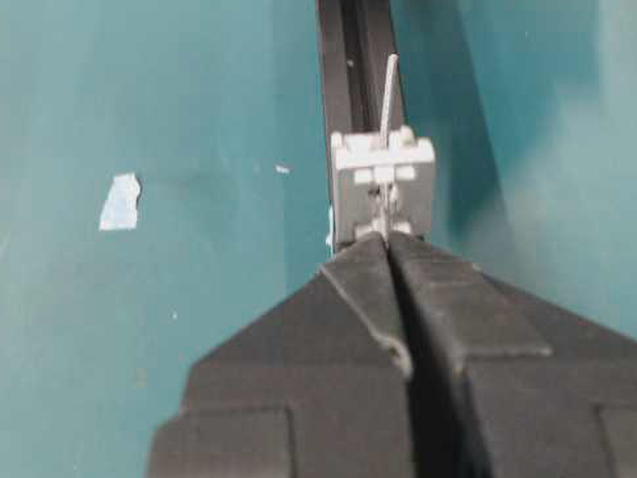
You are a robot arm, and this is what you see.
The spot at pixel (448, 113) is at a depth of 25 cm.
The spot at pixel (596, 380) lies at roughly 8 cm from the camera.
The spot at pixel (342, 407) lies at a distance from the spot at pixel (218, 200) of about 17 cm.
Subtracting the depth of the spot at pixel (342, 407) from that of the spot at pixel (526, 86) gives 18 cm.
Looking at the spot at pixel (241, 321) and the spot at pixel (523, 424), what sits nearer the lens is the spot at pixel (523, 424).
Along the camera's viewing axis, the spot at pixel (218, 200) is 24 cm out.
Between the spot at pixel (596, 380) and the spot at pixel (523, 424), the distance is 1 cm.
